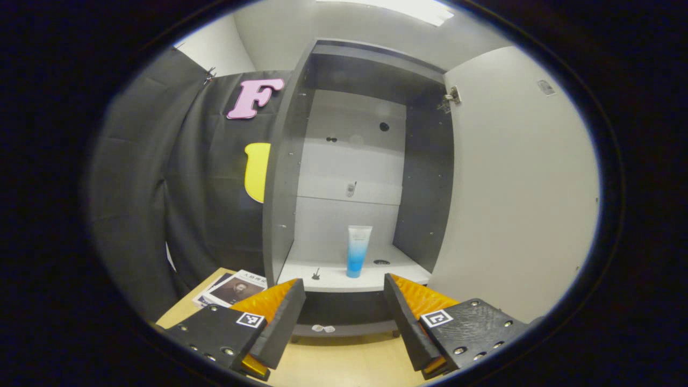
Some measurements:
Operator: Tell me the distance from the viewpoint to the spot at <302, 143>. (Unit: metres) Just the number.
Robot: 0.536
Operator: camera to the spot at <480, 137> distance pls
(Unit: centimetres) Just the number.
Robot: 23.8
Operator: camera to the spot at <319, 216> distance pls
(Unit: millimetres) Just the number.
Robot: 602
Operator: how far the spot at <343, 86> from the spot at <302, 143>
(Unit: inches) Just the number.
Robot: 11.3
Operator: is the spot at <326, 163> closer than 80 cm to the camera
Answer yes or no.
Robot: Yes.
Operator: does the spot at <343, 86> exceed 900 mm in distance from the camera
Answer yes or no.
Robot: No.
